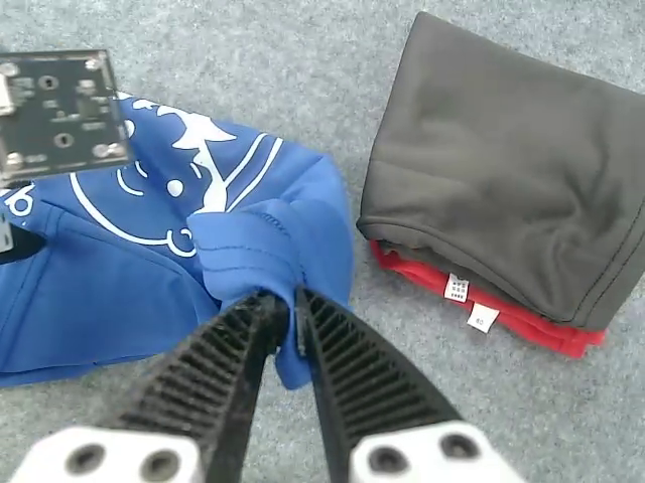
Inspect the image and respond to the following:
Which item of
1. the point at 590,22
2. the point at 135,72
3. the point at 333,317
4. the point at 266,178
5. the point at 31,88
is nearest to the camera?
the point at 333,317

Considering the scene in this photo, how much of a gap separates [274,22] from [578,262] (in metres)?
0.232

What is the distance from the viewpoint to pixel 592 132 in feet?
0.853

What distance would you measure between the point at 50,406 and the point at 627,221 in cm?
33.8

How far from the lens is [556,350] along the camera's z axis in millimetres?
293

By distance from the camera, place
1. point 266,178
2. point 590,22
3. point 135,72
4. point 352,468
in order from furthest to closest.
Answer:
point 590,22 → point 135,72 → point 266,178 → point 352,468

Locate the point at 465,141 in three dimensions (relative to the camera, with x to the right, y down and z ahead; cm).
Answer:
(8.6, -5.5, 26.7)

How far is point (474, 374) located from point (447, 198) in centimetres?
12.4

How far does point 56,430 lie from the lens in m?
0.265

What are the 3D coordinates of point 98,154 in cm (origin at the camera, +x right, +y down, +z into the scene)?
(-7.1, -2.7, 14.9)

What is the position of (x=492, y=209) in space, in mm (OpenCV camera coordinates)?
(98, -15, 256)

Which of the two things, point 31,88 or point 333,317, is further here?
point 31,88

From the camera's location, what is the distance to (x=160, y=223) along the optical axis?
0.252 metres

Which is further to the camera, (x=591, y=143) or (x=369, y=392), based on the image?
(x=591, y=143)

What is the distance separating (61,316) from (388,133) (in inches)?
8.17

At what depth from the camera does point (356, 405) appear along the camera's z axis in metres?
0.090

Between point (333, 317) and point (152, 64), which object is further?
point (152, 64)

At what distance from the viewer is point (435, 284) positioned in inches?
10.87

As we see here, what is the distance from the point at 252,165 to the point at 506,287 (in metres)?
0.158

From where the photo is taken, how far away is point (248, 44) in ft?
0.952

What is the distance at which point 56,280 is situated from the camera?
0.800 feet

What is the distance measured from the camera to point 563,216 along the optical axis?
260 mm

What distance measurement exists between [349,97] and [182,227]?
13.5 centimetres
